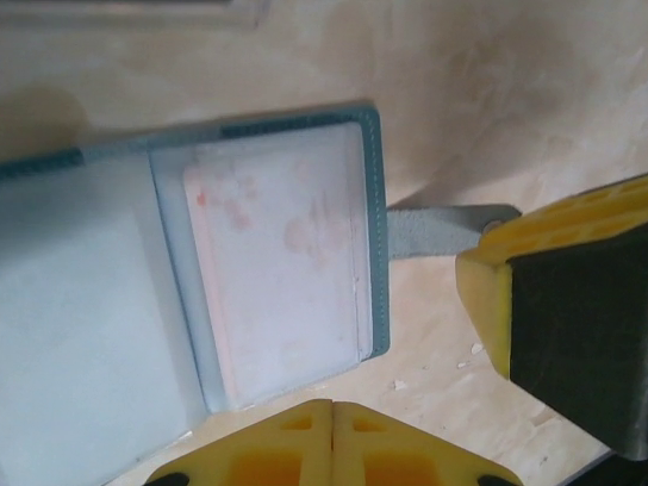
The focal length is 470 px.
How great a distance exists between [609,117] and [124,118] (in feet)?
0.74

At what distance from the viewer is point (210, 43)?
143 millimetres

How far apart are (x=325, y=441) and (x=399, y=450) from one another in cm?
1.1

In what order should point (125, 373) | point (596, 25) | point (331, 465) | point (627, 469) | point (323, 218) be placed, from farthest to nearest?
point (627, 469), point (596, 25), point (323, 218), point (125, 373), point (331, 465)

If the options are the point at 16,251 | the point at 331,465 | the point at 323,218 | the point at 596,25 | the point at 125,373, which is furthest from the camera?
the point at 596,25

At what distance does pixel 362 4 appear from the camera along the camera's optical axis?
0.16 m

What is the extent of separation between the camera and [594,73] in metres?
0.22

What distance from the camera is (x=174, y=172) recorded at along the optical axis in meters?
0.14

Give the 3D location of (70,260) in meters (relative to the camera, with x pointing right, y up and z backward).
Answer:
(-0.067, -0.005, -0.125)

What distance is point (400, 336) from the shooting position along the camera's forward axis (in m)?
0.21

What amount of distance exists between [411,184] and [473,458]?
13.6cm

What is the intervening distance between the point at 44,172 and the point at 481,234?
0.15 metres

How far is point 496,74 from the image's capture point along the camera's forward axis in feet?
0.64

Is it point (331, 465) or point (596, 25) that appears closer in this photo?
point (331, 465)

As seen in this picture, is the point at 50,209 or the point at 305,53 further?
the point at 305,53

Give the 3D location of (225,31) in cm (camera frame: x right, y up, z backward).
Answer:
(-3.0, 6.4, -14.3)

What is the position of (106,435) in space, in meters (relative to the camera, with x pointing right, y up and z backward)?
(-0.066, -0.059, -0.141)

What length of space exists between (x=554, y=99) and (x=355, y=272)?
126mm

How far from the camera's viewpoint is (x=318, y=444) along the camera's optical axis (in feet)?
0.23

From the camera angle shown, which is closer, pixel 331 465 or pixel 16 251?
pixel 331 465

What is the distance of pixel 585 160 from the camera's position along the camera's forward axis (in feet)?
0.77

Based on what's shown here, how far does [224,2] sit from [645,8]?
0.21 m

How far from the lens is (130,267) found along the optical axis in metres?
0.13
